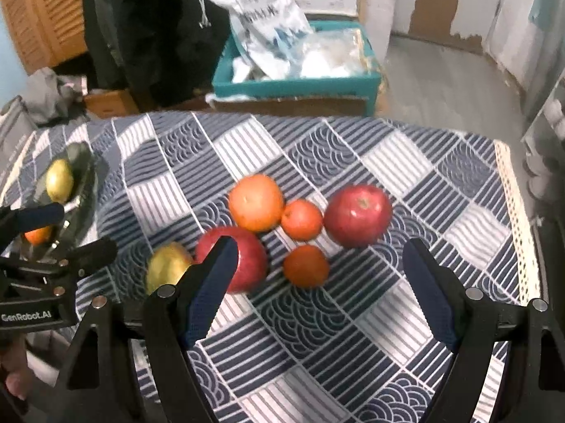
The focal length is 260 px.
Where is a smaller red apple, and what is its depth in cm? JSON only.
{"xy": [358, 214], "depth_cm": 24.6}
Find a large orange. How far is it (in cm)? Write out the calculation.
Position in the image: (255, 199)
Endpoints: (245, 177), (267, 230)
Size in pixels = √((267 − 245)² + (230 − 177)²) = 57 px
Real size ≈ 6.1 cm
Depth = focal length × real size ÷ size in pixels = 260 × 6.1 ÷ 57 = 27.8 cm
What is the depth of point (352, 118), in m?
0.357
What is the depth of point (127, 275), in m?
0.225
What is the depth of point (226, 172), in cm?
32.6
